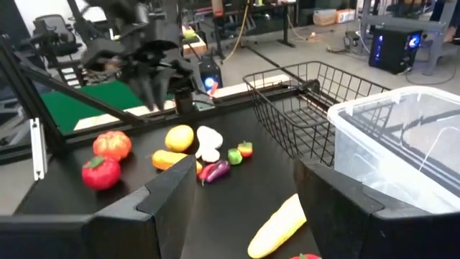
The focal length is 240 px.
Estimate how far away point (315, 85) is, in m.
0.740
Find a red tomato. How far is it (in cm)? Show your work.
Pixel: (101, 171)
Opposite edges: (101, 156), (101, 189)
Size in pixels = 189 - 156 = 33 px
Real size ≈ 6.4 cm
Depth = focal length · real size / size in pixels = 240 · 6.4 / 33 = 46.5 cm
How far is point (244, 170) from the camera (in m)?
0.478
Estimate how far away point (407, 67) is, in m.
2.784
